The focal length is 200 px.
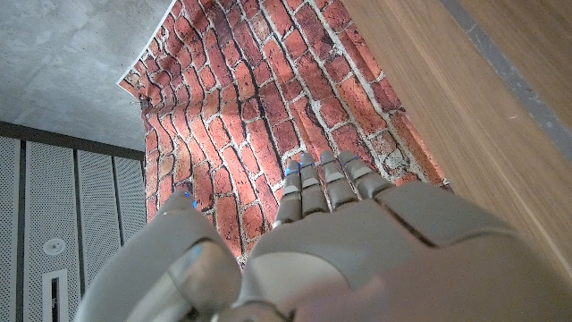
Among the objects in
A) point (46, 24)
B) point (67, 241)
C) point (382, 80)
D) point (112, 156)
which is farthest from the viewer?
point (112, 156)

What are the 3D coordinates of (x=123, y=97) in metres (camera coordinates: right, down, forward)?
(-0.884, -0.356, 1.114)

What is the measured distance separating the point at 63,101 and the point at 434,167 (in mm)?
1608

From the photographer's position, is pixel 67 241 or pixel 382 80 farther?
pixel 67 241

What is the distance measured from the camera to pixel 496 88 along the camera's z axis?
22.3cm

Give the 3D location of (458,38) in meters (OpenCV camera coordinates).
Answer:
(0.216, -0.143, 0.243)

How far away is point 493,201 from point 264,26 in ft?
2.45

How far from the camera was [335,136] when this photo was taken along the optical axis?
1.637 ft

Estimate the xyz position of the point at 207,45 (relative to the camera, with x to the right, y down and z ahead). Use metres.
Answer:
(-0.304, -0.459, 0.819)

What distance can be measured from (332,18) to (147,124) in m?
0.82

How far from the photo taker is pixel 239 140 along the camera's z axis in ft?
2.00

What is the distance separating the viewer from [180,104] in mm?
820

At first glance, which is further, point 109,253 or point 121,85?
point 109,253

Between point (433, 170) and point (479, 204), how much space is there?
0.11 meters

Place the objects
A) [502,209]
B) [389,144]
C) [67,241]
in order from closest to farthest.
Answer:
[502,209], [389,144], [67,241]

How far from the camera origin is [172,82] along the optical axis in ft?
2.88

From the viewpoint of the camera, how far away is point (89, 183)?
1.21 metres

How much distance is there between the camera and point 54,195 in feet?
3.46

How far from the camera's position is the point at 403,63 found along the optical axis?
15.39 inches

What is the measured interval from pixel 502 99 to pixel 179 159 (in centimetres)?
82.7

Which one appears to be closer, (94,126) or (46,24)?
(46,24)

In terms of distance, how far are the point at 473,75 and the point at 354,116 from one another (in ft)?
0.89

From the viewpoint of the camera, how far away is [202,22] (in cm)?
83.2
